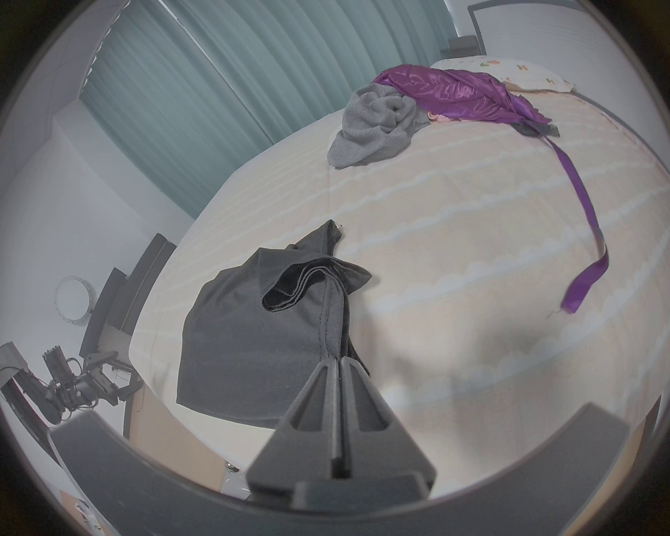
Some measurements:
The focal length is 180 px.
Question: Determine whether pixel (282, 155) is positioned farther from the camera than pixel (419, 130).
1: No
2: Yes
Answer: 2: Yes

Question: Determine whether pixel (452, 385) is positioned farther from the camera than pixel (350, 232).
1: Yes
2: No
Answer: 2: No

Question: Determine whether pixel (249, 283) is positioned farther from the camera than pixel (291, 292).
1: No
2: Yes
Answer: 2: Yes

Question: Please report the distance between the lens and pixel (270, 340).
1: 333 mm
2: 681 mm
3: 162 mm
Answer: 3: 162 mm

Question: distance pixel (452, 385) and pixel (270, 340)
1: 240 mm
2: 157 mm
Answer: 2: 157 mm

